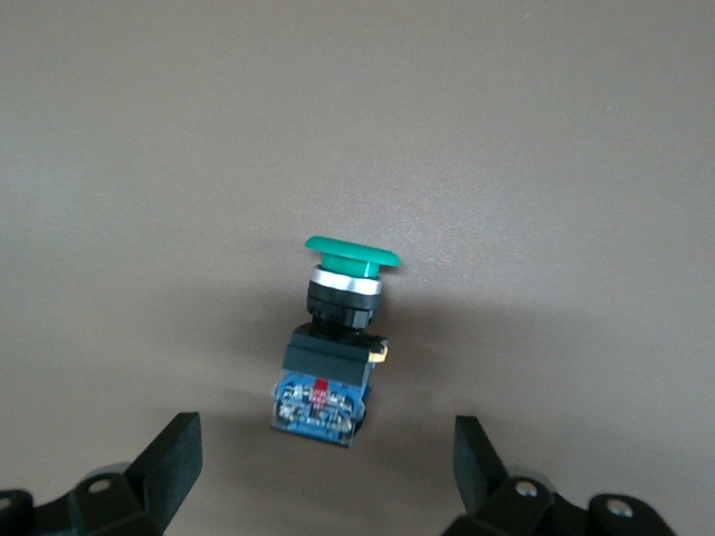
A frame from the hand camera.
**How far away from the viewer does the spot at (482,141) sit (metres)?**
~0.186 m

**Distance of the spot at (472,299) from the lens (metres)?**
~0.186 m

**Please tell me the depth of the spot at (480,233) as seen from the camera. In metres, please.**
~0.186 m

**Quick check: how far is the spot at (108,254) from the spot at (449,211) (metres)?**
~0.162 m

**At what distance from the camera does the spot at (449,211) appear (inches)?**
~7.4 in

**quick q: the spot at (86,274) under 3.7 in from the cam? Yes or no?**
No

